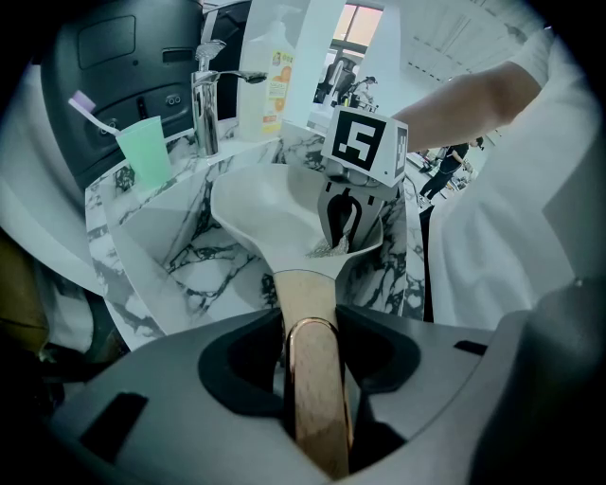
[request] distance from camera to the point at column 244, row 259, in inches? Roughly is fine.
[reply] It's about 10 inches away.
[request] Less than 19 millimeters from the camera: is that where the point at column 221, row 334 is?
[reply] No
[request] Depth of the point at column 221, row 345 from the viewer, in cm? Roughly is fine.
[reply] 4 centimeters or so.
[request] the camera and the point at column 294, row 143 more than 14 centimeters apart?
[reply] Yes
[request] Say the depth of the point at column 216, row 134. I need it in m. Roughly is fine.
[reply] Around 0.21 meters.
